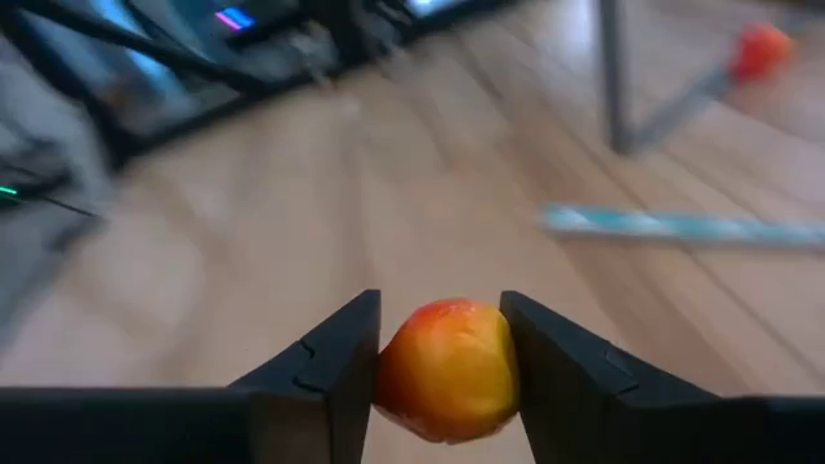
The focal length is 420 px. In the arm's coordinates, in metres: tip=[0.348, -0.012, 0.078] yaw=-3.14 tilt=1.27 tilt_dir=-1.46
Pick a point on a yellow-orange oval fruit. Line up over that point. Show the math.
Yellow-orange oval fruit: at (447, 367)
Going straight down, the gripper lands at: (512, 450)
Offset right in the image ≈ 0.000 m
Offset up in the image ≈ -0.023 m (measured in the arm's xy plane; from this camera angle, the point appears above the landing spot)
Image right, in the arm's axes = (cos(yaw), sin(yaw)) = (cos(-3.14), sin(-3.14)) = (-1.000, -0.002)
Image up, in the arm's axes = (-sin(yaw), cos(yaw)) = (0.002, -1.000)
Move = offset right × image right + offset up × image up = 0.000 × (-1.000, -0.002) + (-0.023) × (0.002, -1.000) = (0.000, 0.023) m
Goal = tip + move = (0.348, -0.012) + (0.000, 0.023) = (0.348, 0.011) m
Length of the move = √(0.000² + 0.023²) = 0.023 m
Lined up before moving (within 0.02 m)? 0.023 ≥ 0.02, so no
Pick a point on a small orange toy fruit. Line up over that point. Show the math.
Small orange toy fruit: at (766, 44)
Going straight down, the gripper lands at: (512, 450)
Offset right in the image ≈ 0.209 m
Offset up in the image ≈ 0.210 m
Image right, in the arm's axes = (cos(yaw), sin(yaw)) = (cos(-3.14), sin(-3.14)) = (-1.000, -0.002)
Image up, in the arm's axes = (-sin(yaw), cos(yaw)) = (0.002, -1.000)
Move = offset right × image right + offset up × image up = 0.209 × (-1.000, -0.002) + 0.210 × (0.002, -1.000) = (-0.209, -0.210) m
Goal = tip + move = (0.348, -0.012) + (-0.209, -0.210) = (0.139, -0.222) m
Length of the move = √((-0.209)² + (-0.210)²) = 0.296 m
Lined up before moving (within 0.02 m)? 0.296 ≥ 0.02, so no
